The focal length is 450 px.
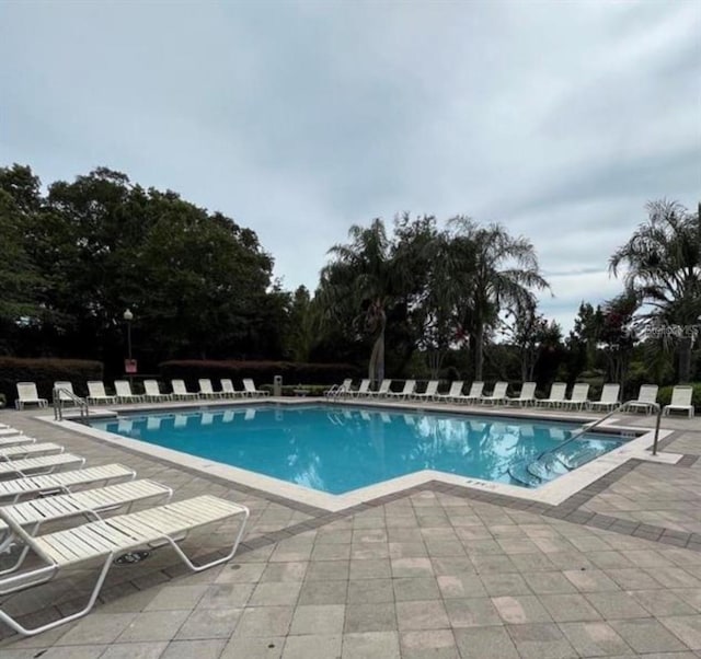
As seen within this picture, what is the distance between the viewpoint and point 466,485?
495 cm

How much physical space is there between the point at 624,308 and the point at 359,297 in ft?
29.0

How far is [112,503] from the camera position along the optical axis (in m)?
3.42

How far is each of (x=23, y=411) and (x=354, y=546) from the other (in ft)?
42.1

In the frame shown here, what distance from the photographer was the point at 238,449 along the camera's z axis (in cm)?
955

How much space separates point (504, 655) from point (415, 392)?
16.0 metres

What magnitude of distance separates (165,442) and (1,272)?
34.5 ft

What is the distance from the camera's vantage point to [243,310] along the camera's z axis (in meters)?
21.6

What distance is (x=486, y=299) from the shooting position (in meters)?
16.6

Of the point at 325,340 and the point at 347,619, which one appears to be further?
the point at 325,340

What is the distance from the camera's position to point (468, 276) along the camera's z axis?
16.4 m

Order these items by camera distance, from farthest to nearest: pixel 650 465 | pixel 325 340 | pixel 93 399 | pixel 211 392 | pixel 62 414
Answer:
pixel 325 340
pixel 211 392
pixel 93 399
pixel 62 414
pixel 650 465

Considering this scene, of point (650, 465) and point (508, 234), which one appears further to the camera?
point (508, 234)

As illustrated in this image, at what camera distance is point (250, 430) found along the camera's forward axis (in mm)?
11891

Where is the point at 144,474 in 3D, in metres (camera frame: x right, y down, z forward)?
(-2.53, 1.78, 5.55)

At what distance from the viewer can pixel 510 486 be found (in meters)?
4.87

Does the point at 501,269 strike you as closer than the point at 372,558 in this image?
No

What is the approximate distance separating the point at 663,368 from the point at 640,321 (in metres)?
1.45

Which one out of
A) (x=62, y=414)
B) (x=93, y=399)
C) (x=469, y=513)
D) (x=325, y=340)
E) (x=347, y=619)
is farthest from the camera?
(x=325, y=340)

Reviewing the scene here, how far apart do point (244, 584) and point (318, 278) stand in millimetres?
16000

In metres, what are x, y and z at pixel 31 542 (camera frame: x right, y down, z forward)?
(-1.79, 1.19, 2.54)

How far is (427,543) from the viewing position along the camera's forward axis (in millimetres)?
3404

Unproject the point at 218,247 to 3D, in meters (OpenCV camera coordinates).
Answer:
(-5.96, -3.69, 20.50)
